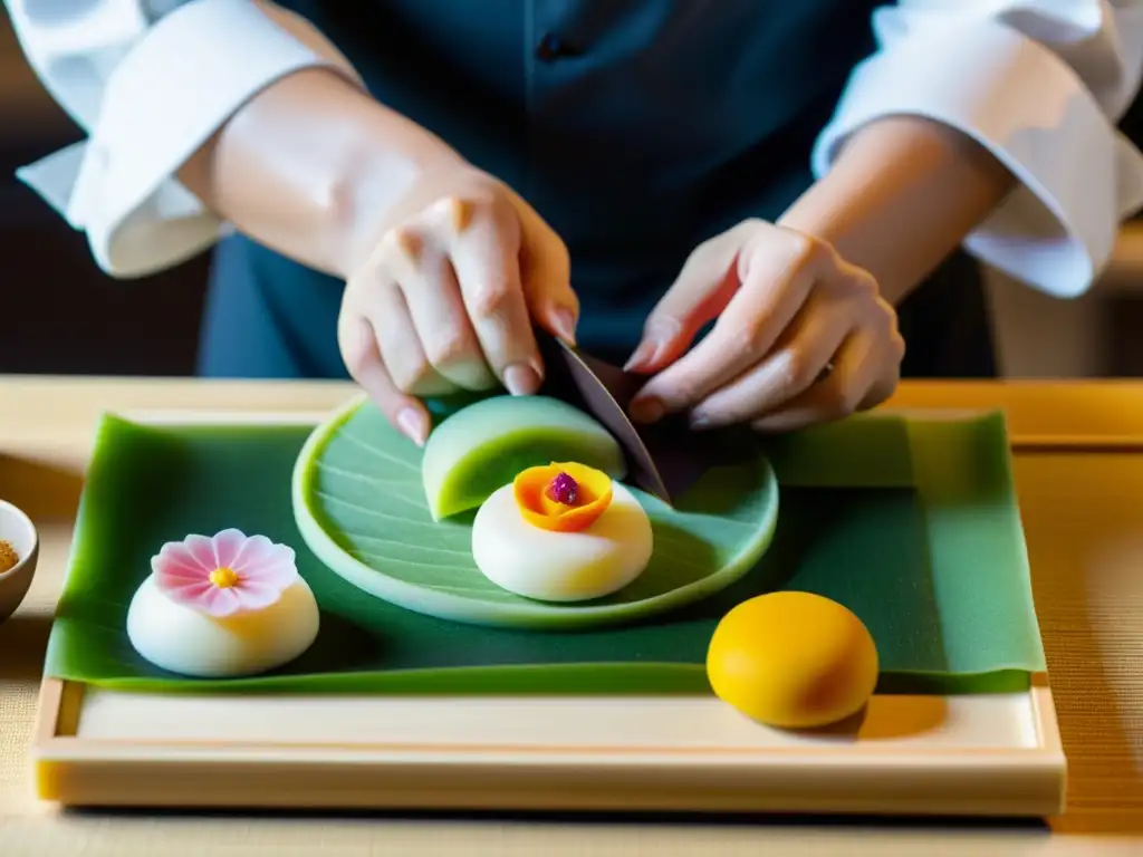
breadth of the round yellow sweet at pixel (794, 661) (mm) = 54
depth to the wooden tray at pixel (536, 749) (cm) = 69.3
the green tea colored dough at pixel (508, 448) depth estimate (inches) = 31.2
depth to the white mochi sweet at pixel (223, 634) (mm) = 709
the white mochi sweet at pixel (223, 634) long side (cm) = 6.2
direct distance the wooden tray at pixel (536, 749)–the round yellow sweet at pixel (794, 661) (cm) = 8.7
